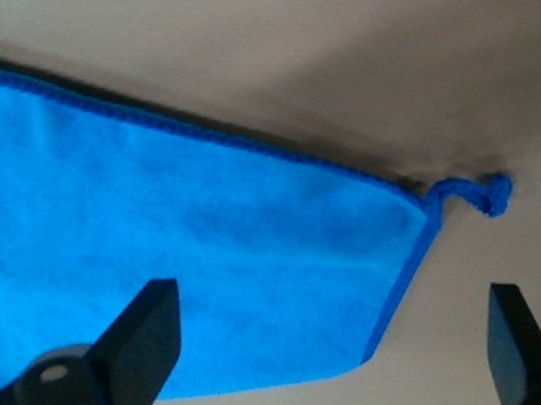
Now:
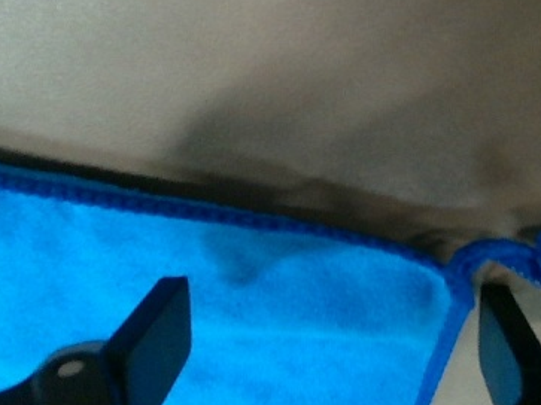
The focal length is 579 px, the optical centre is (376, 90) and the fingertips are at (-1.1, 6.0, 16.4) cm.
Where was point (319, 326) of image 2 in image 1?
[310, 253]
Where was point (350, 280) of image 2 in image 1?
[345, 212]
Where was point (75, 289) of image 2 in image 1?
[98, 215]
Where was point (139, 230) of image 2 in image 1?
[180, 160]
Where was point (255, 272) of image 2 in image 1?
[269, 202]
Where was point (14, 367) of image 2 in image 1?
[18, 287]
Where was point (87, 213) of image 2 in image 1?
[138, 142]
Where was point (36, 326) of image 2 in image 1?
[52, 248]
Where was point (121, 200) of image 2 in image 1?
[181, 129]
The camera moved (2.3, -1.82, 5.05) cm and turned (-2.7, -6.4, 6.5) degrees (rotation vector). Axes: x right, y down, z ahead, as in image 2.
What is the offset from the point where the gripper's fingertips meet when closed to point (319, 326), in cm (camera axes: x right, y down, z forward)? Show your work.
Match in image 1: (310, 253)
Lens distortion: small
Without the rotation = (310, 253) rotated by (2.7, 6.4, -6.5) degrees = (392, 226)
Parallax in y = 226 − 326 = -100 px
Pixels from centre = 226 − 90 = 136 px
Depth = (focal length × move down − pixels from centre × move ahead) / parallax = (579 × (-1.82) − 136 × 5.05) / (-100) = (-1053.78 − 686.8) / (-100) = -1740.58 / (-100) = 17.4 cm
Right of the camera = (x − centre x) × depth / focal length = (319 − 376) × 17.4 / 579 = -1.7 cm
Down from the camera = (y − centre y) × depth / focal length = (326 − 90) × 17.4 / 579 = 7.1 cm
From the fingertips = (right, down, depth) − fingertips = (-1.7, 7.1, 17.4) − (-1.1, 6.0, 16.4) = (-0.6, 1.1, 1.0) cm
Between the fingers? maybe
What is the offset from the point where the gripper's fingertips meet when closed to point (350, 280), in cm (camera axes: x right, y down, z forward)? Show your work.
Match in image 1: (345, 212)
Lens distortion: small
Without the rotation = (345, 212) rotated by (2.7, 6.4, -6.5) degrees = (422, 183)
Parallax in y = 183 − 280 = -97 px
Pixels from centre = 183 − 90 = 93 px
Depth = (focal length × move down − pixels from centre × move ahead) / parallax = (579 × (-1.82) − 93 × 5.05) / (-97) = (-1053.78 − 469.65) / (-97) = -1523.43 / (-97) = 15.7 cm
Right of the camera = (x − centre x) × depth / focal length = (350 − 376) × 15.7 / 579 = -0.7 cm
Down from the camera = (y − centre y) × depth / focal length = (280 − 90) × 15.7 / 579 = 5.2 cm
From the fingertips = (right, down, depth) − fingertips = (-0.7, 5.2, 15.7) − (-1.1, 6.0, 16.4) = (0.4, -0.8, -0.7) cm
Between the fingers? yes
